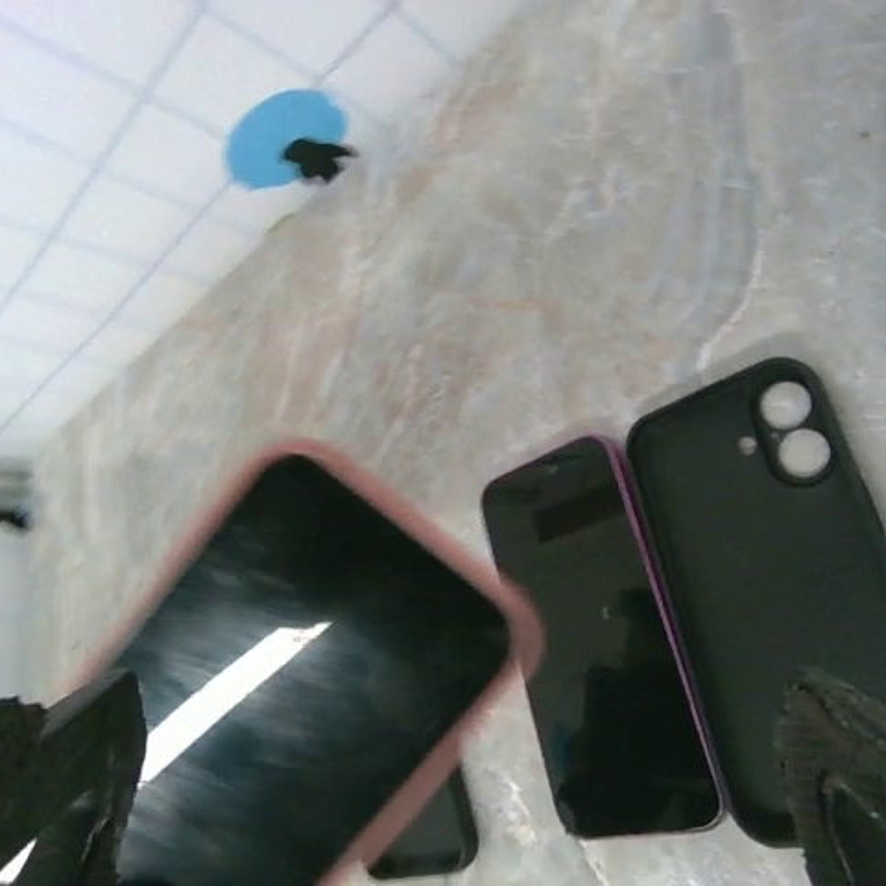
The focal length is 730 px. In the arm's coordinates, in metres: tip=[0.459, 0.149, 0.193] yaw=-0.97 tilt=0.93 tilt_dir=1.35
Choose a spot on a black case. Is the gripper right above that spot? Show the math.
Black case: pixel (776, 567)
Where the gripper would land: (849, 624)
Offset right in the image ≈ -0.021 m
Offset up in the image ≈ 0.017 m
Image right, in the arm's axes = (cos(yaw), sin(yaw)) = (cos(-0.97), sin(-0.97)) = (0.565, -0.825)
Image up, in the arm's axes = (-sin(yaw), cos(yaw)) = (0.825, 0.565)
Move = offset right × image right + offset up × image up = -0.021 × (0.565, -0.825) + 0.017 × (0.825, 0.565) = (0.002, 0.027) m
Goal = tip + move = (0.459, 0.149) + (0.002, 0.027) = (0.461, 0.176) m
Length of the move = √(0.002² + 0.027²) = 0.027 m
Lined up (within 0.02 m)? 0.027 ≥ 0.02, so no
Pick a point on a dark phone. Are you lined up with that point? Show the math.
Dark phone: pixel (438, 844)
Where the gripper would land: (849, 624)
Offset right in the image ≈ -0.176 m
Offset up in the image ≈ -0.105 m
Image right, in the arm's axes = (cos(yaw), sin(yaw)) = (cos(-0.97), sin(-0.97)) = (0.565, -0.825)
Image up, in the arm's axes = (-sin(yaw), cos(yaw)) = (0.825, 0.565)
Move = offset right × image right + offset up × image up = -0.176 × (0.565, -0.825) + (-0.105) × (0.825, 0.565) = (-0.186, 0.086) m
Goal = tip + move = (0.459, 0.149) + (-0.186, 0.086) = (0.273, 0.235) m
Length of the move = √((-0.186)² + 0.086²) = 0.205 m
Lined up (within 0.02 m)? 0.205 ≥ 0.02, so no
